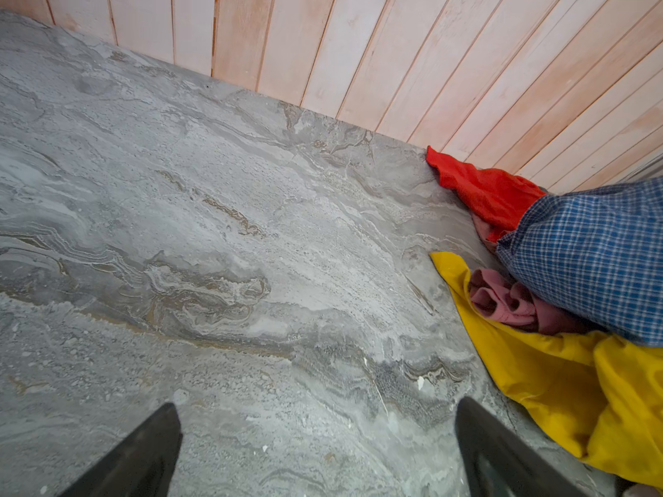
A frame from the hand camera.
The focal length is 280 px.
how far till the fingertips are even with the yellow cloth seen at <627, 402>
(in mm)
Approx. 85 mm

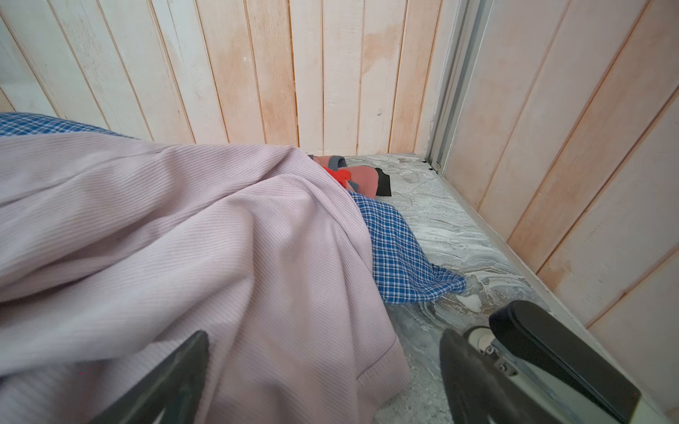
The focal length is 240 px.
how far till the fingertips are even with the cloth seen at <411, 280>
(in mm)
Approx. 92 mm

